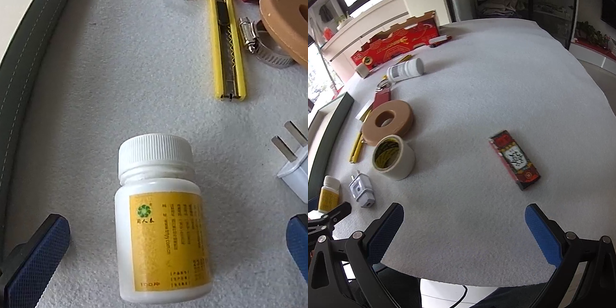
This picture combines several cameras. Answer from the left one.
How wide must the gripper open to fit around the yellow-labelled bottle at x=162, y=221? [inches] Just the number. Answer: 1.2
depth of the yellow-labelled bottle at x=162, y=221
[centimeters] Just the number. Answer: 8.2
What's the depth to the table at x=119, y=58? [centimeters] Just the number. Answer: 14.7
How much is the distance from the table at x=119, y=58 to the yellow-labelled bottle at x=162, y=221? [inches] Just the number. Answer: 4.1
